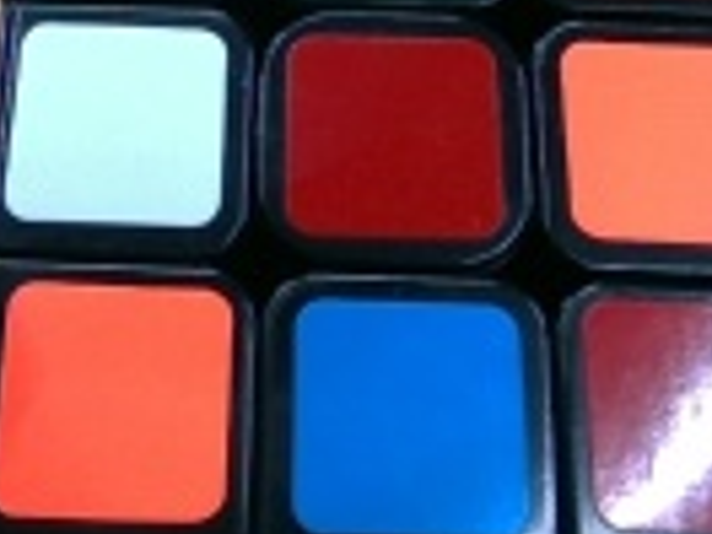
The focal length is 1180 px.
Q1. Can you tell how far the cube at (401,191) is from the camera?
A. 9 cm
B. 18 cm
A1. A. 9 cm

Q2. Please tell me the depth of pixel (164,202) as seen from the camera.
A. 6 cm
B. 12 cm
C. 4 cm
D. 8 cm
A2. D. 8 cm

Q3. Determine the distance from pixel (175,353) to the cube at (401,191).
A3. 2 cm.

